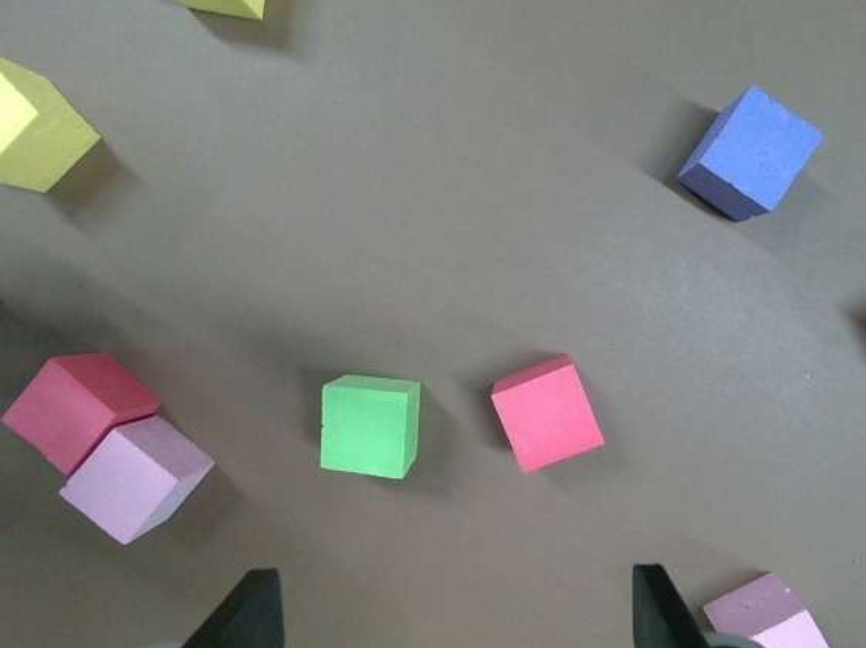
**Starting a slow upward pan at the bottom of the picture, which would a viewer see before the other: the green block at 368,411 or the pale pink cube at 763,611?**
the pale pink cube

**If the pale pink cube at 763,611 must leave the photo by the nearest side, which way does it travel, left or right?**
right

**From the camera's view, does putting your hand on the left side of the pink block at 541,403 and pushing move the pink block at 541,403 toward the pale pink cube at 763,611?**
yes

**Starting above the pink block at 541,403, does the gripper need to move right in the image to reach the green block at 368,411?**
no

